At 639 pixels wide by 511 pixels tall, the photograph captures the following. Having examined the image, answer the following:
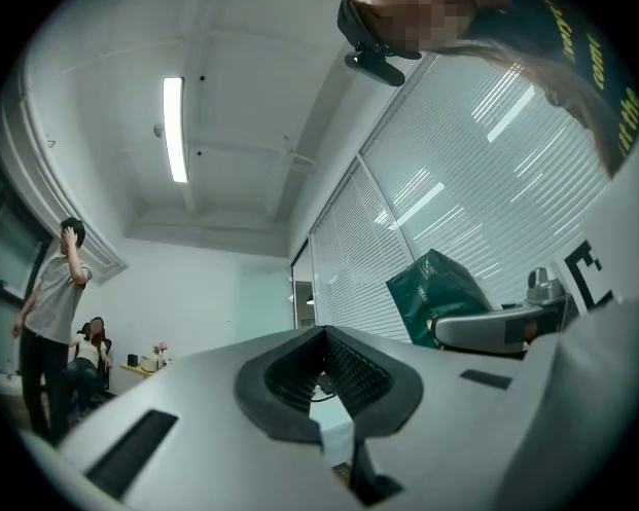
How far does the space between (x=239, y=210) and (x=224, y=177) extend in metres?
0.751

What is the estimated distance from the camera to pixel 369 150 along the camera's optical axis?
103.0cm

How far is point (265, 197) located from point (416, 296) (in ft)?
9.311

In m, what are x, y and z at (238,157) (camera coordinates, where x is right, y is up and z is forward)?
(-1.161, 1.386, 1.850)

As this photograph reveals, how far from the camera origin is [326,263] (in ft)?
4.681

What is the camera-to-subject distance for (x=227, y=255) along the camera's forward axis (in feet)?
7.480

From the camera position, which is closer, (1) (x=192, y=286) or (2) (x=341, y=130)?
(2) (x=341, y=130)

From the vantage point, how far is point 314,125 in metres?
1.639

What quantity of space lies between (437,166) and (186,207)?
10.869ft

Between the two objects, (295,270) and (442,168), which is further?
(295,270)

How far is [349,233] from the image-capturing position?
3.834ft

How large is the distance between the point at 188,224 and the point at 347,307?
2.957 metres

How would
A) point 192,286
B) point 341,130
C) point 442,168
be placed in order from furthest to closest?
point 192,286
point 341,130
point 442,168

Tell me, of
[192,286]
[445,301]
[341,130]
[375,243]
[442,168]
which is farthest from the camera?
[192,286]

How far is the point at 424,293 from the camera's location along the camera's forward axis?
172 mm

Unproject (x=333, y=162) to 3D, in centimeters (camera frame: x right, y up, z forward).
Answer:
(15.0, 99.2, 150.7)

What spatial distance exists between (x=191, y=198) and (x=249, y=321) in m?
2.190

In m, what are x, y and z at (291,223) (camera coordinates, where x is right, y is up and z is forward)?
(-0.497, 0.570, 2.717)

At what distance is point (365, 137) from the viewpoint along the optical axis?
1.003m

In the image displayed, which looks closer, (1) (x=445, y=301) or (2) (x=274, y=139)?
(1) (x=445, y=301)

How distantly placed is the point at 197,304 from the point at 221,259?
768mm

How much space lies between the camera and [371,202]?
97.5 cm

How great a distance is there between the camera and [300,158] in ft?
6.594
